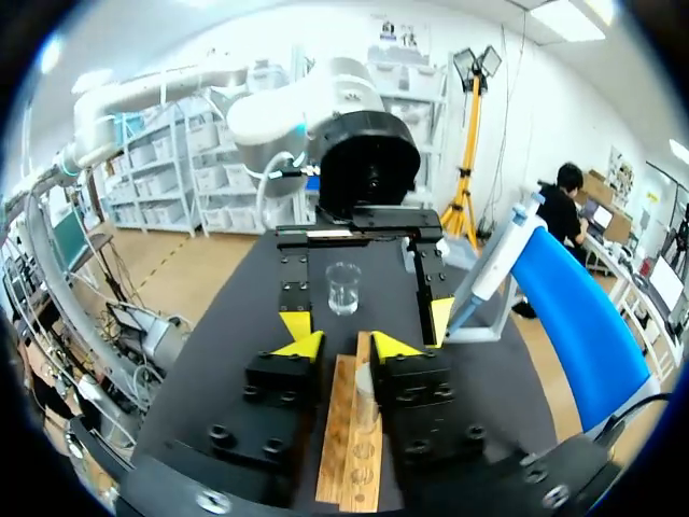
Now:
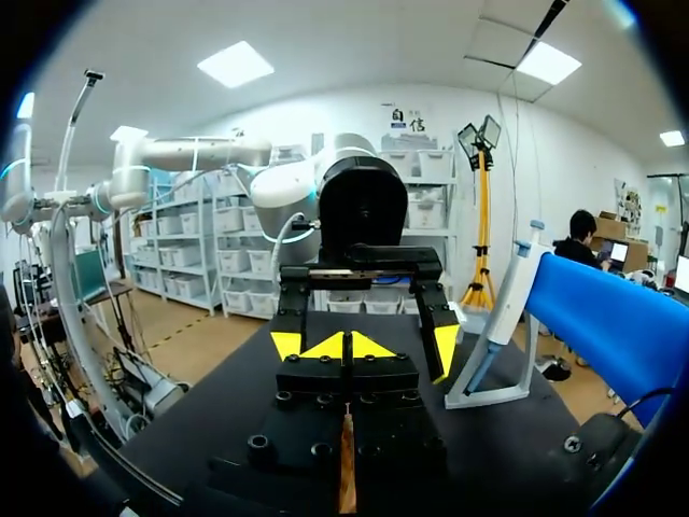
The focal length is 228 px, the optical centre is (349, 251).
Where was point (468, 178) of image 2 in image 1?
[459, 100]
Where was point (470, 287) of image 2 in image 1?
[450, 206]
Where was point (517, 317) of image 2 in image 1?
[502, 278]
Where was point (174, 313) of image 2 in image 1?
[157, 244]
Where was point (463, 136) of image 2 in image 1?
[459, 58]
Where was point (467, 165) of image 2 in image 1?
[459, 87]
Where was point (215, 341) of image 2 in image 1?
[199, 264]
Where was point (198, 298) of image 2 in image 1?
[178, 222]
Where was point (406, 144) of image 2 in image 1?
[395, 57]
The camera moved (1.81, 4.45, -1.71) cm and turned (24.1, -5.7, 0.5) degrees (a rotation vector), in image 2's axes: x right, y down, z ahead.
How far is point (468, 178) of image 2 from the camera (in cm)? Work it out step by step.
In image 1: (459, 100)
Lens distortion: too large to triangulate
Estimated depth ~ 201.2 cm
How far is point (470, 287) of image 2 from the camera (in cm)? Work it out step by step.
In image 1: (450, 206)
Lens distortion: too large to triangulate
Estimated depth ~ 159.9 cm
